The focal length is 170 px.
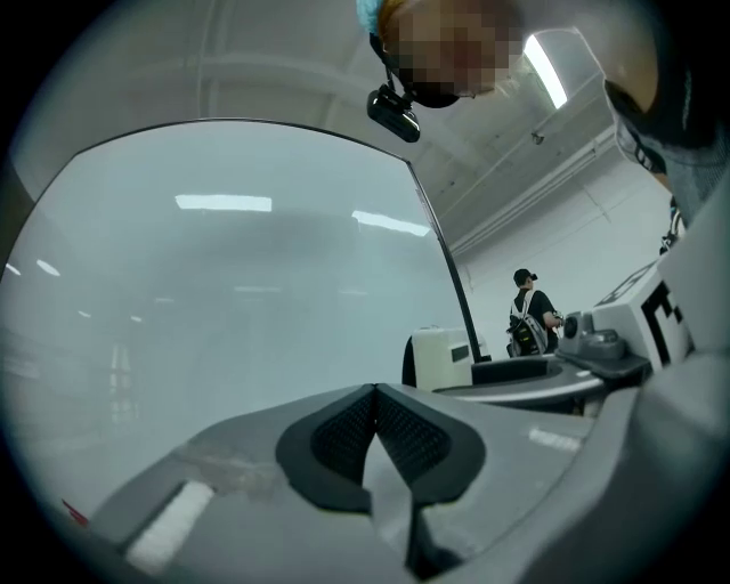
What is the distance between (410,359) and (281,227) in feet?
0.670

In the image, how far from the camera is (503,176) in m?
2.044

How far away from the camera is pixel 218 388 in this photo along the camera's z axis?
4.61 inches

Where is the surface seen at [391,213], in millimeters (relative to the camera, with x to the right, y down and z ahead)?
(43, -140, 286)

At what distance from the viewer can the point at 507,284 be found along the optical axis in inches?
96.19

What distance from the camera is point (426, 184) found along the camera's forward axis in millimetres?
2620

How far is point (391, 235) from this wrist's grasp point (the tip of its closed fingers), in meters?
0.216

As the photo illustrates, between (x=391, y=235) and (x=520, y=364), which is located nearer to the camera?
(x=520, y=364)

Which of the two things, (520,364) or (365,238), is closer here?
(520,364)

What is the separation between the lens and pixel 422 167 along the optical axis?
234.3cm

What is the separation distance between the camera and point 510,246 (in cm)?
241.3

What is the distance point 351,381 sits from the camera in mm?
173

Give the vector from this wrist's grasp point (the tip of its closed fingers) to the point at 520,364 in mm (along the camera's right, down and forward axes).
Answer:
(127, 10, 5)

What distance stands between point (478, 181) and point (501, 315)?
2277 millimetres

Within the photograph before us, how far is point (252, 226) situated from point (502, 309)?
11.031 feet

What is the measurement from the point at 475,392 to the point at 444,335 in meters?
0.043

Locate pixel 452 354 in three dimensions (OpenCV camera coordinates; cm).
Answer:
(6.1, 4.4, 11.1)

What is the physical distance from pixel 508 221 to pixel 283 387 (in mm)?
3614

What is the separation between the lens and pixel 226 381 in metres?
0.123

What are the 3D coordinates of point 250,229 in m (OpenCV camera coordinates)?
(-0.139, -0.075, 0.175)

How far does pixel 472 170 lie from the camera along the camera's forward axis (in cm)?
222.4
